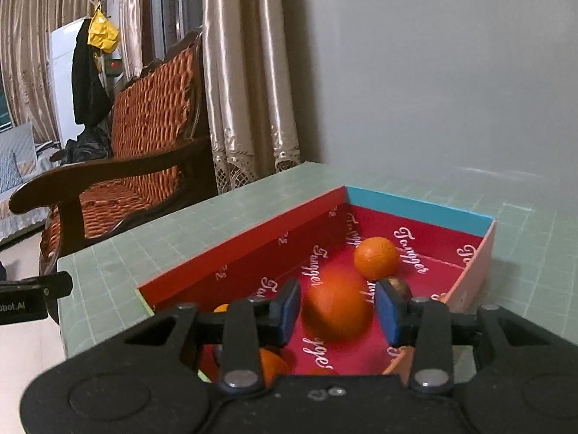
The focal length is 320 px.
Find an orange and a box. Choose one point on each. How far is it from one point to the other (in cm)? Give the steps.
Orange: pixel (375, 258), depth ≈ 26.7 cm
Box: pixel (445, 246), depth ≈ 29.0 cm
Offset in the image plane ≈ 6.9 cm
Depth offset = 29.0 - 26.7 = 2.3 cm
Total distance = √(offset in the image plane² + depth offset²) = √(6.9² + 2.3²) = 7.3 cm
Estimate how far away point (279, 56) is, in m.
0.64
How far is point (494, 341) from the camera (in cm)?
6.7
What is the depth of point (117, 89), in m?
1.81
